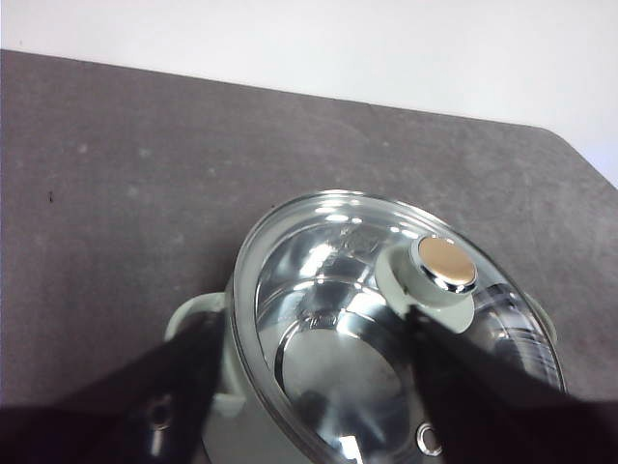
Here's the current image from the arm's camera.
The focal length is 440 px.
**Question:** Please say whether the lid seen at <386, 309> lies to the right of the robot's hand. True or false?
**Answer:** true

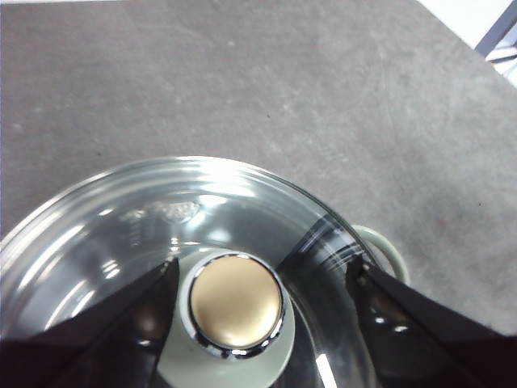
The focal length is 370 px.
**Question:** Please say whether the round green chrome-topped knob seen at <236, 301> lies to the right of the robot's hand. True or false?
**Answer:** false

